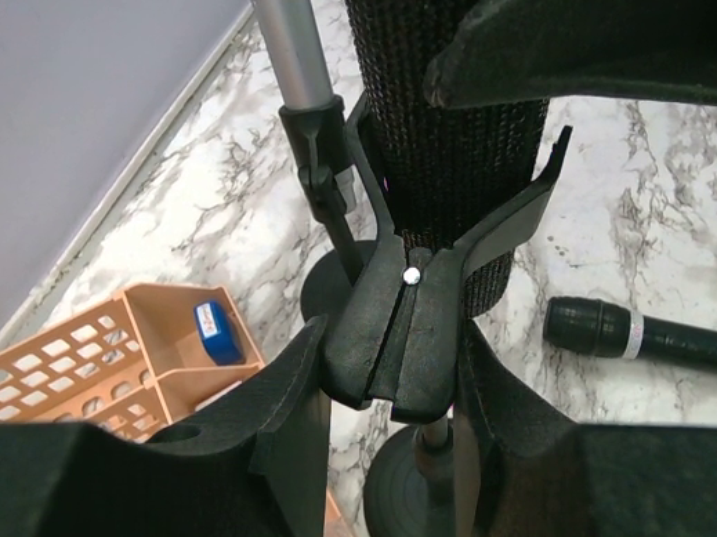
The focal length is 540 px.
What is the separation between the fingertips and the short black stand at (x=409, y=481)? ~10.4 centimeters
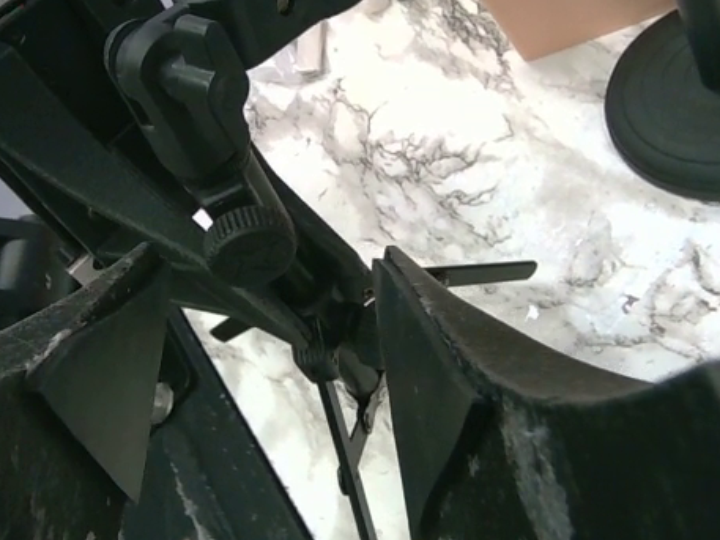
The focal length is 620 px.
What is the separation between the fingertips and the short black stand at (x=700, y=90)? ~25.5 centimeters
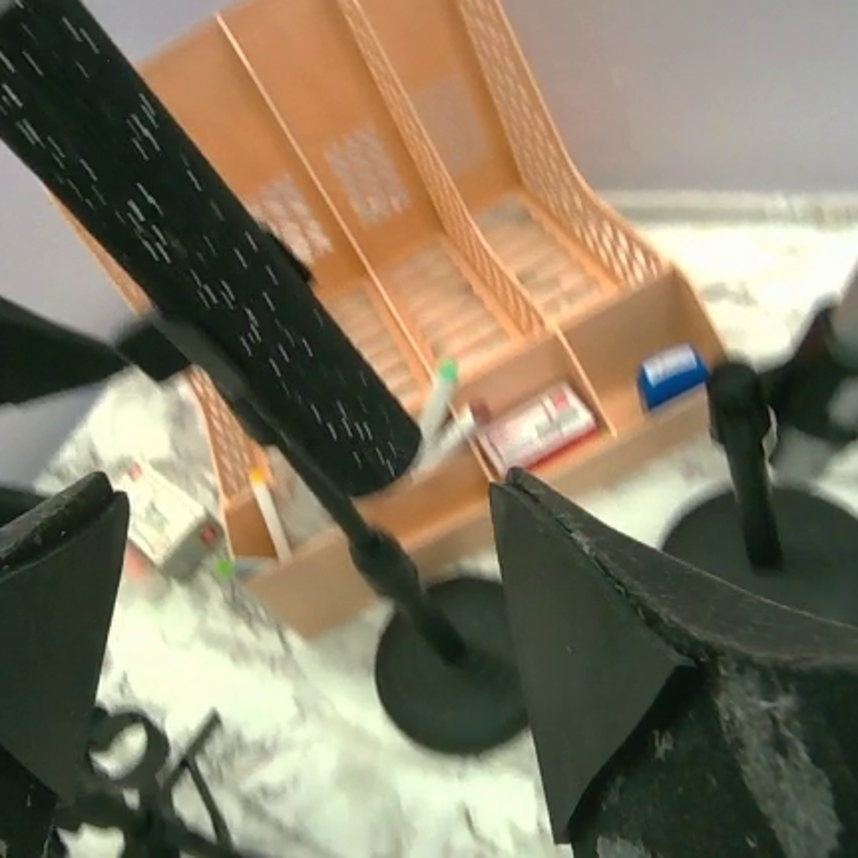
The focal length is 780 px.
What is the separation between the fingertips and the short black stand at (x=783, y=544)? ~36.7 centimeters
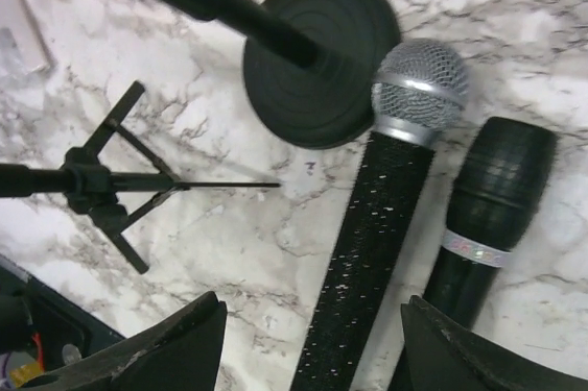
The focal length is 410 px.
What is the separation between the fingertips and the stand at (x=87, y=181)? ~18.1 centimeters
